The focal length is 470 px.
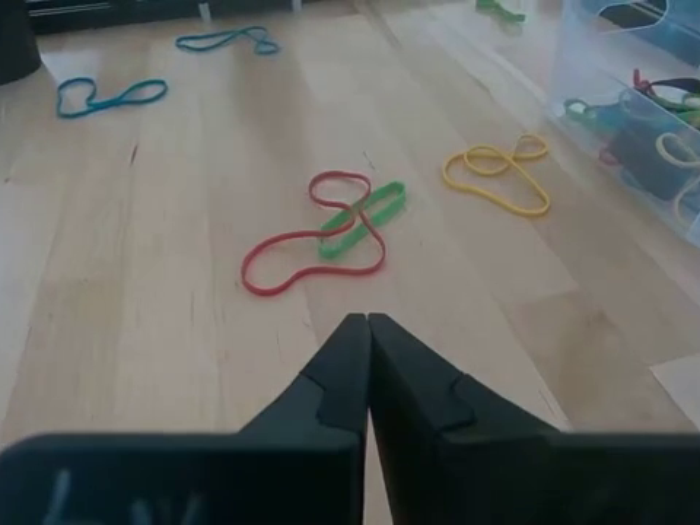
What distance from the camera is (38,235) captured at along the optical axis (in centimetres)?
28.4

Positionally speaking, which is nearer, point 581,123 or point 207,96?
point 581,123

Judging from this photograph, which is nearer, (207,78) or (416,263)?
(416,263)

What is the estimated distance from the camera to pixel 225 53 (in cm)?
48.0

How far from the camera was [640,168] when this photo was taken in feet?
0.980

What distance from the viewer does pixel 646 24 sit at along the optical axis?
501mm

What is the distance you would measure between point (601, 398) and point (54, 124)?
0.432 meters

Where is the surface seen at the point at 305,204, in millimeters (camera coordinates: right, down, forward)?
(-29, -37, 304)

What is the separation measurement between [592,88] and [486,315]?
0.192m

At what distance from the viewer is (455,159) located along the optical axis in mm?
339

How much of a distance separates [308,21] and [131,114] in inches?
10.16

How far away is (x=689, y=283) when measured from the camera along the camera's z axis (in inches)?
10.08

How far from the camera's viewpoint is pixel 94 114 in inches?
15.46

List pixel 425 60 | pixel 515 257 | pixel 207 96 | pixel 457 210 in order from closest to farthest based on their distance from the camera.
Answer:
pixel 515 257 < pixel 457 210 < pixel 207 96 < pixel 425 60

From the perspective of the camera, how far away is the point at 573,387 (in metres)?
0.212

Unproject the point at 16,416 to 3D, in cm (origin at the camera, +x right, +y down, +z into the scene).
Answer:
(-14.7, 6.8, 20.0)

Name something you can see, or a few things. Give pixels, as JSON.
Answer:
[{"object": "yellow band", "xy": [499, 172]}]

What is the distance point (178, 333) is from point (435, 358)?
0.596 feet
